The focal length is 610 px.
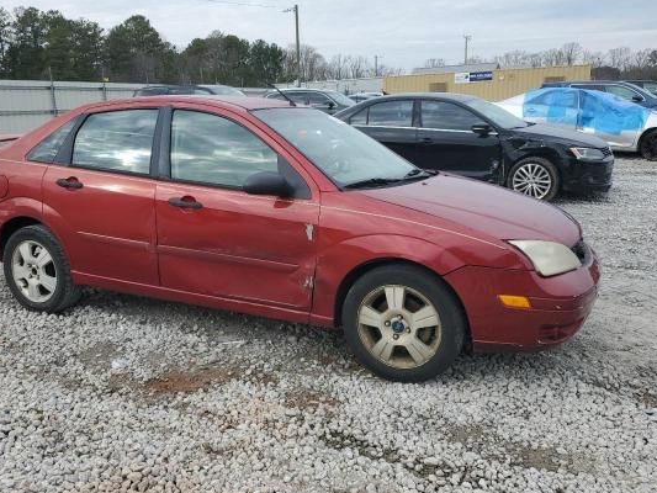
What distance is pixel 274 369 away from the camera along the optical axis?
144 inches

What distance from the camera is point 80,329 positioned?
422cm

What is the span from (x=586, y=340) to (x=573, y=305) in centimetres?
97

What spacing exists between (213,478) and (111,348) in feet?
5.39

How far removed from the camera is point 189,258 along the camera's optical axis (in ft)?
12.6

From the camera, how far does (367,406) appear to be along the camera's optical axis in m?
3.23

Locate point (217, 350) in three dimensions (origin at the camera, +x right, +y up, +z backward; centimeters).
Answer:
(-71, -67, -388)

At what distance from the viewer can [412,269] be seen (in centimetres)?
332

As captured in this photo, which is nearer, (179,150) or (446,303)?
(446,303)

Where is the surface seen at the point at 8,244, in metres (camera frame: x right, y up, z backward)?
(-2.39, 0.01, -4.46)

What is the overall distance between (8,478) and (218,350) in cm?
151

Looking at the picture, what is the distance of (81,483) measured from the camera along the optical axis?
2566mm

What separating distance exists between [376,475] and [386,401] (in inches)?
25.1

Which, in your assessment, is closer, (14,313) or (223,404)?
(223,404)

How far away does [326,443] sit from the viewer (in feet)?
9.55

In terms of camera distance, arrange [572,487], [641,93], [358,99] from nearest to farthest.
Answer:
[572,487] < [641,93] < [358,99]

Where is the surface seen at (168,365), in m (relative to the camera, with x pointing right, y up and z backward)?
(-0.98, -0.73, -3.70)

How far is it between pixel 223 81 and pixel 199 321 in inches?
2424

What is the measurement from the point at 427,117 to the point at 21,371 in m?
6.61

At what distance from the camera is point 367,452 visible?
9.31 ft

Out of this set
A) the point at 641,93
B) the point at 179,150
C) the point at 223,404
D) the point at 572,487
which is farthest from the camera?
the point at 641,93

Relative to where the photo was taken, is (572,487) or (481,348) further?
(481,348)

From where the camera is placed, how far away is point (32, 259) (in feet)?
14.4
